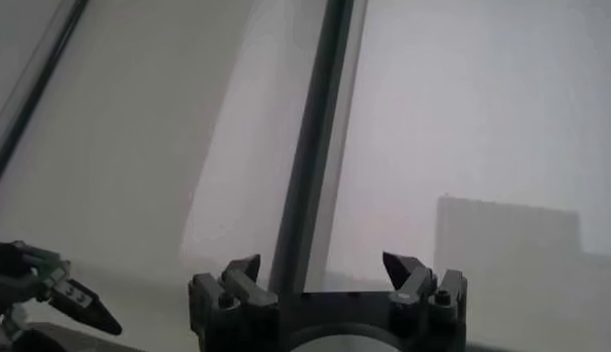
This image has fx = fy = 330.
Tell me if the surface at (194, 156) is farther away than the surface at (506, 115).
yes
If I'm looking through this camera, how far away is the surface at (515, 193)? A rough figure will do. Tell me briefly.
The camera is 63 cm from the surface at (515, 193).
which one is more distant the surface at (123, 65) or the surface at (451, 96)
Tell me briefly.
My answer is the surface at (123, 65).
